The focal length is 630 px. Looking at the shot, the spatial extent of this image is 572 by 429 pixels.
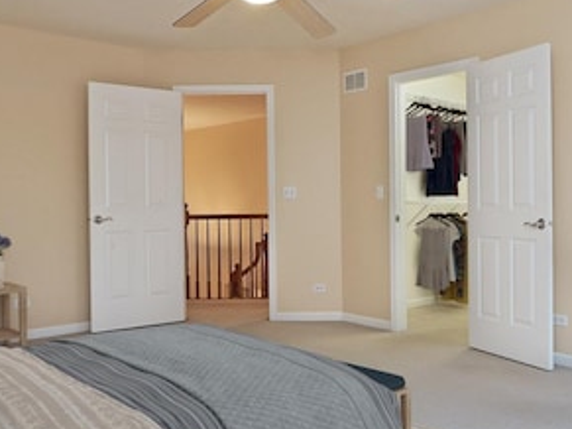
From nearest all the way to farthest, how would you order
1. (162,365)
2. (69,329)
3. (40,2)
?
(162,365), (40,2), (69,329)

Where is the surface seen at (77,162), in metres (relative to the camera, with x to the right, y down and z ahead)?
(-1.70, -0.44, 5.67)

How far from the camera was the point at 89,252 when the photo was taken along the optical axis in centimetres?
568

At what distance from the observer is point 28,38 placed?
5387 millimetres

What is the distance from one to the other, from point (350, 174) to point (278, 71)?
44.8 inches

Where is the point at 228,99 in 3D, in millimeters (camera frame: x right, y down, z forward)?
(-637, -1368, 7698)

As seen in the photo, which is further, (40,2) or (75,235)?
(75,235)

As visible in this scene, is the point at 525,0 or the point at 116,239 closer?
the point at 525,0

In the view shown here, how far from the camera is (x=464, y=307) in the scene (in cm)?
619

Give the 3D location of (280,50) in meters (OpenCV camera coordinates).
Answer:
(-0.03, -1.48, 5.75)

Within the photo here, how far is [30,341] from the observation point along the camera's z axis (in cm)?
539

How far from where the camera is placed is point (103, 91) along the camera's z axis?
217 inches

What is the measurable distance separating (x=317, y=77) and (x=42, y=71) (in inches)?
87.9

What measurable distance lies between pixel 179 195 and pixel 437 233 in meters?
2.43

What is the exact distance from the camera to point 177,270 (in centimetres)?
599

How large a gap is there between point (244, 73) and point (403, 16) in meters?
1.75

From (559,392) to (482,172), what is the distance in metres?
1.64

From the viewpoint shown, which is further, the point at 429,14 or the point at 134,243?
the point at 134,243

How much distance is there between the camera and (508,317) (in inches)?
164

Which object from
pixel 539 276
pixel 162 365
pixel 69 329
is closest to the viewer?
pixel 162 365

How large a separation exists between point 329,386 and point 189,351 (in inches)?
25.4

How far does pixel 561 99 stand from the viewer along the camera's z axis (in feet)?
12.8

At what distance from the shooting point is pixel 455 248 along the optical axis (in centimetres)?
620
